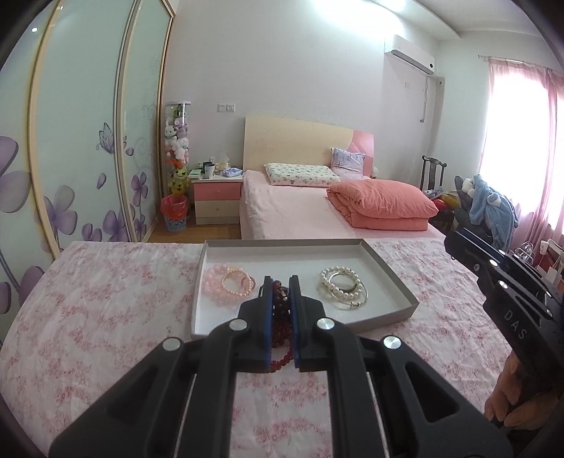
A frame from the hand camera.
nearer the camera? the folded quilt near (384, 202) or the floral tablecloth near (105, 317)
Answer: the floral tablecloth
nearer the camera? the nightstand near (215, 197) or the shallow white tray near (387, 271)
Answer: the shallow white tray
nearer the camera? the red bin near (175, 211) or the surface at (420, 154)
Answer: the red bin near (175, 211)
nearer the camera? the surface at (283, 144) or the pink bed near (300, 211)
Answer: the pink bed near (300, 211)
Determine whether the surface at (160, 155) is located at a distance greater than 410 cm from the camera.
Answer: no
